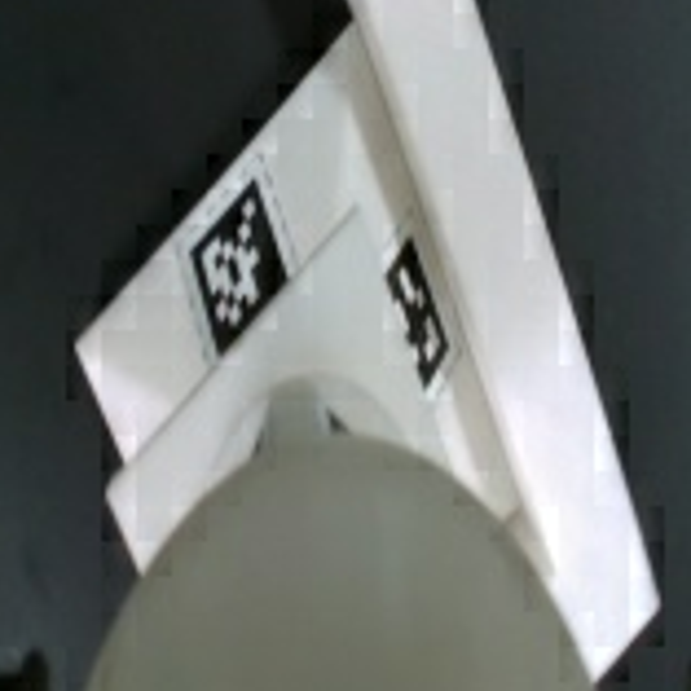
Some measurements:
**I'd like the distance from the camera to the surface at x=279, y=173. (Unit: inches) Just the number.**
6.9

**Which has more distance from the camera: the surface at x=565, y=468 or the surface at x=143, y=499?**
surface at x=565, y=468

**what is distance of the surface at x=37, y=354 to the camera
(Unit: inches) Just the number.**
7.4

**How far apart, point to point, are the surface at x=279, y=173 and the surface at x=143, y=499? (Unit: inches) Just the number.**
2.5

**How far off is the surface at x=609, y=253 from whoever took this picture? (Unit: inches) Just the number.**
7.8

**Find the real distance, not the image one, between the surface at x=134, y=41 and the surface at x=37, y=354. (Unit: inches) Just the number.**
2.2

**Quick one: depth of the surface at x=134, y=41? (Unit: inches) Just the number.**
7.1

